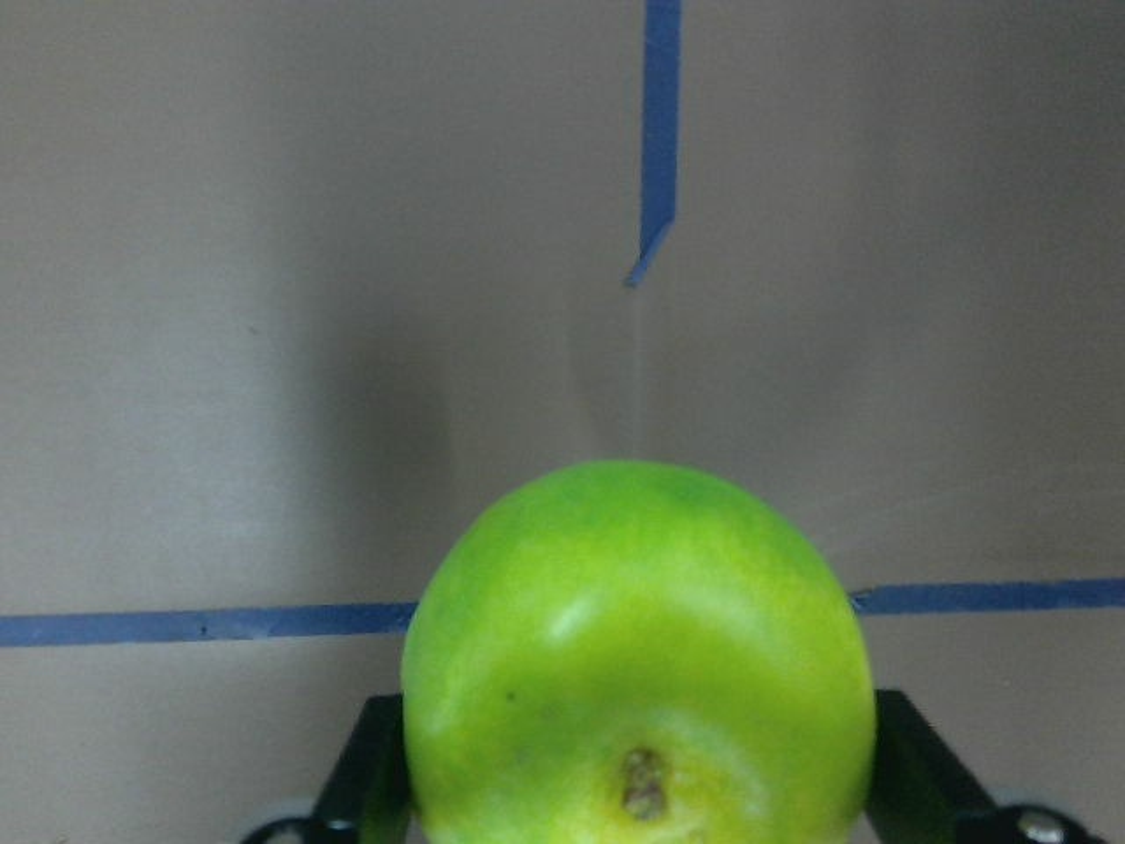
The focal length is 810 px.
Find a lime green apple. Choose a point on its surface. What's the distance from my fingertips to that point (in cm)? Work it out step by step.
Where the fingertips would meet: pixel (630, 717), depth ~ 16.0 cm
Lime green apple: pixel (635, 658), depth ~ 13.0 cm
Ahead = object depth - fingertip depth = 13.0 - 16.0 = -3.0 cm
Right of the fingertips ~ -0.2 cm
Down from the fingertips ~ -2.0 cm
Straight-line distance = sqrt(ahead**2 + right**2 + down**2) = sqrt((-3.0)**2 + (-0.2)**2 + (-2.0)**2) = 3.6 cm
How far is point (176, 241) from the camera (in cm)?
22.4
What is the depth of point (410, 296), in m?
0.229
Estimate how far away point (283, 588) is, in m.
0.246
